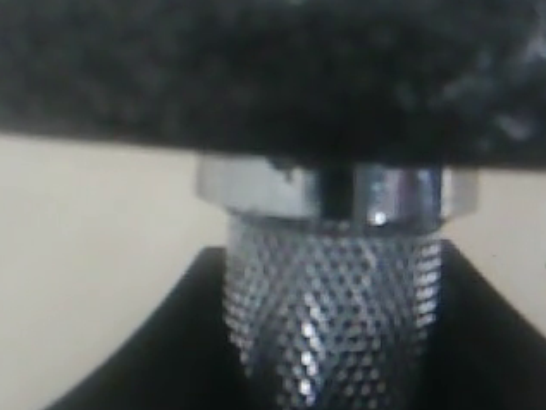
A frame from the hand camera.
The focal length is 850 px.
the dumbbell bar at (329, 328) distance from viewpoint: 9.0 centimeters
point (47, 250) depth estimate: 21.6 centimeters
